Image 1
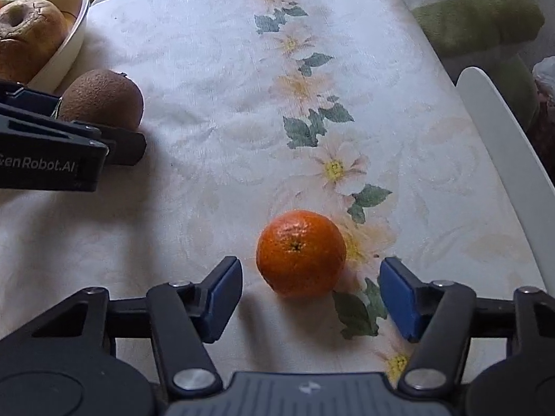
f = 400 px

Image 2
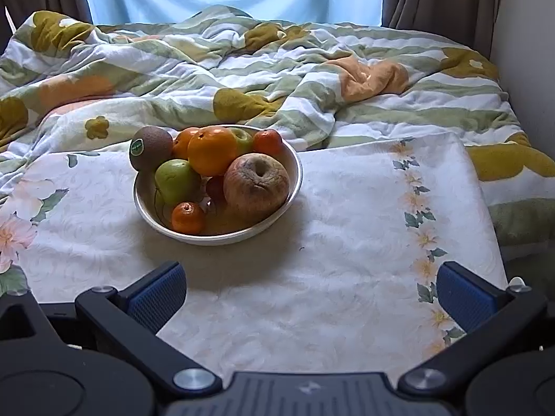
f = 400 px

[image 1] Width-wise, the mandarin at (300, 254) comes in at 0.035 m.
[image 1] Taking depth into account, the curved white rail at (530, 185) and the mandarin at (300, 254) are 0.100 m apart.
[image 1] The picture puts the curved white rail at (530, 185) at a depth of 0.148 m.
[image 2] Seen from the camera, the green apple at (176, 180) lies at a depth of 0.411 m.
